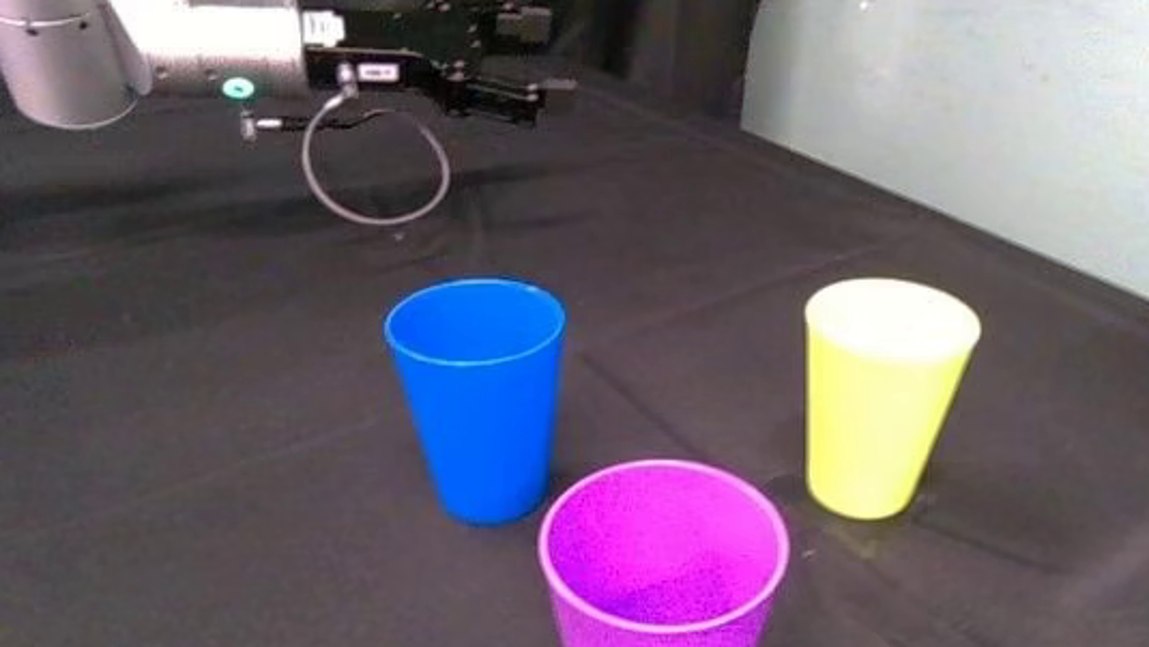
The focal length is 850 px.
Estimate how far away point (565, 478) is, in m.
0.36
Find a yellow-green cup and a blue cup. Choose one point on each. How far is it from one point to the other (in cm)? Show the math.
Yellow-green cup: at (875, 424), depth ~ 31.4 cm
Blue cup: at (473, 340), depth ~ 34.0 cm
Gap across the image ~ 15.8 cm
Depth gap = 34.0 - 31.4 = 2.6 cm
Straight-line distance = sqrt(gap across the image**2 + depth gap**2) = sqrt(15.8**2 + 2.6**2) = 16.0 cm
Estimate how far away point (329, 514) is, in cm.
33.9
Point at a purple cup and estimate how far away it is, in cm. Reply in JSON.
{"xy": [660, 553], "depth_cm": 25.2}
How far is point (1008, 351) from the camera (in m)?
0.47
